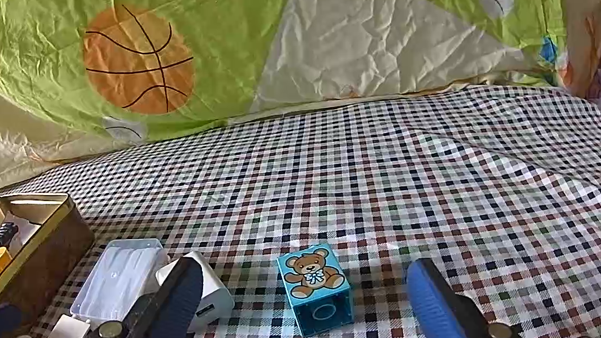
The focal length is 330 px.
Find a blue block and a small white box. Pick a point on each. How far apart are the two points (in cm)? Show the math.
Blue block: at (313, 278), depth: about 16.9 cm
Small white box: at (216, 302), depth: about 18.6 cm
Gap in the image plane: about 6.2 cm
Depth gap = 18.6 - 16.9 = 1.7 cm
Distance = sqrt(gap in the image plane^2 + depth gap^2) = sqrt(6.2^2 + 1.7^2) = 6.4 cm
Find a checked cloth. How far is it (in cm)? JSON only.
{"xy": [542, 214], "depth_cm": 20.7}
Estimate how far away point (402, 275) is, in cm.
19.6
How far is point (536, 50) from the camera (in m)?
0.378
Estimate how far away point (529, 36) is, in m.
0.371
